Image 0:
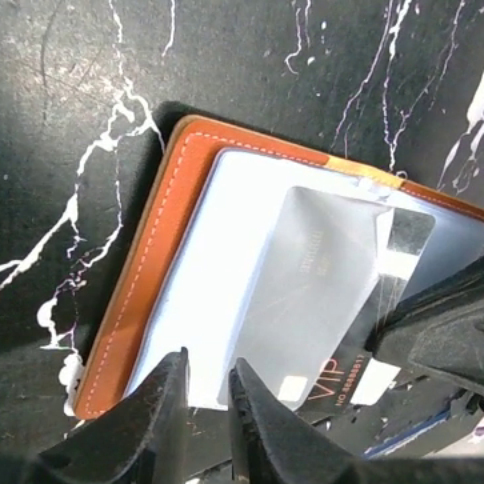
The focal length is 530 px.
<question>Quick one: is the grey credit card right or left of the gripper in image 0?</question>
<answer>Right</answer>
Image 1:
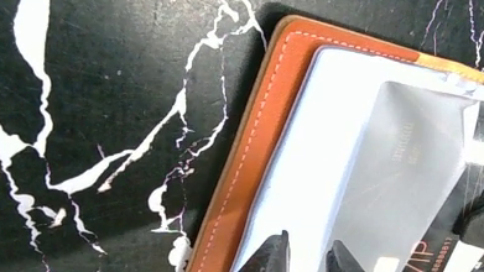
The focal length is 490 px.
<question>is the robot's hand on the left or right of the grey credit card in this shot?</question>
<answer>Left</answer>
